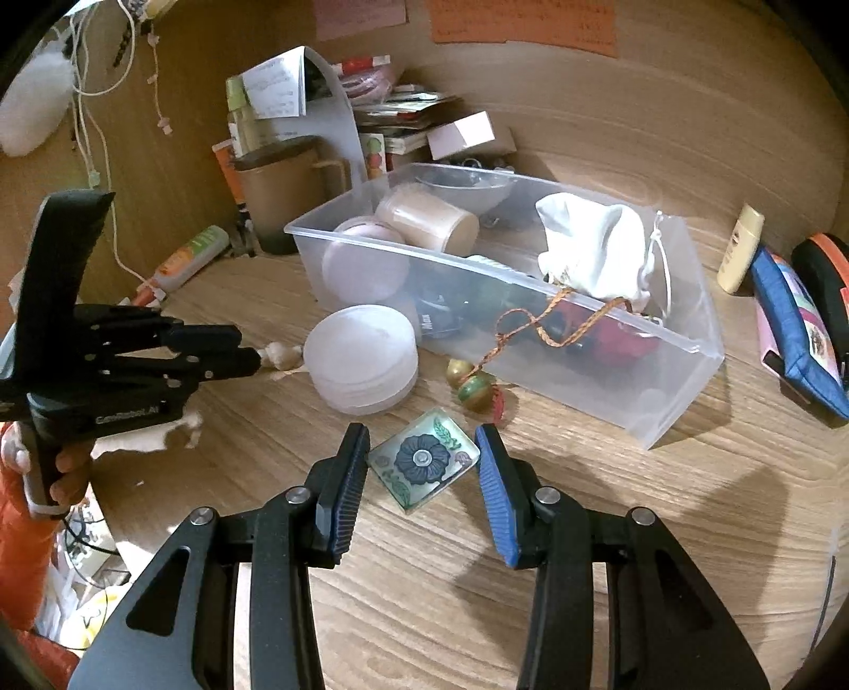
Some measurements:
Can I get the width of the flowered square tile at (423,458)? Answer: About 3.4 cm.
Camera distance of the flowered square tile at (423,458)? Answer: It's 11.2 cm away.
